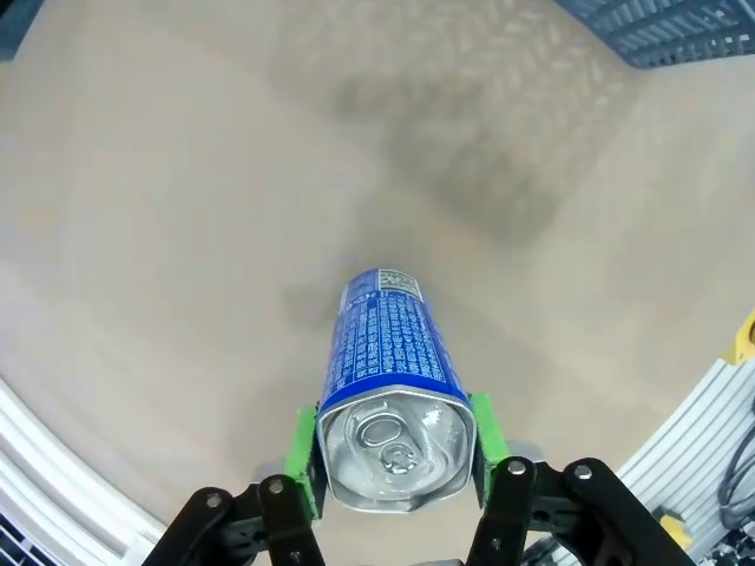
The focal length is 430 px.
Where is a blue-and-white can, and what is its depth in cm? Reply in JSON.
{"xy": [396, 429], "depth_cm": 12.0}
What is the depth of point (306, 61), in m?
0.212
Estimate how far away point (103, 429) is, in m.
0.291
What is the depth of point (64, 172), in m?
0.229
